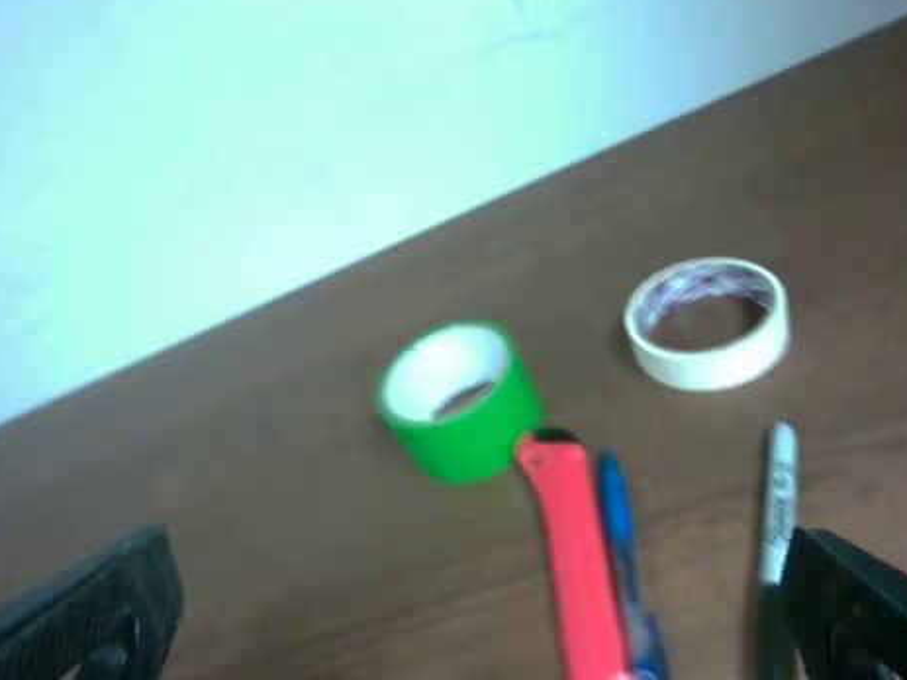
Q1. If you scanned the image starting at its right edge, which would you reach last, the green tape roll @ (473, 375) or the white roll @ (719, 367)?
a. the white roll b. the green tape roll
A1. b

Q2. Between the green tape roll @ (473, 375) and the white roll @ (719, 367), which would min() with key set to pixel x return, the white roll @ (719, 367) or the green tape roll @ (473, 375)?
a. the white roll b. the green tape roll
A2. b

